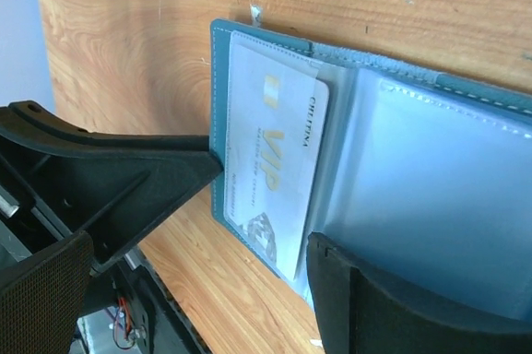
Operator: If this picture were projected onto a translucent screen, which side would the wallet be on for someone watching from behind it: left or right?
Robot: left
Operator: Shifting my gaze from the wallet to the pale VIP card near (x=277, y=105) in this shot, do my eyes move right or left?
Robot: left
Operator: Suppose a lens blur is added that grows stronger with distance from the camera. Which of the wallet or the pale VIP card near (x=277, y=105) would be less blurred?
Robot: the wallet
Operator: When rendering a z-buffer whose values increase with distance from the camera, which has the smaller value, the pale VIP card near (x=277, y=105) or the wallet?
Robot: the wallet
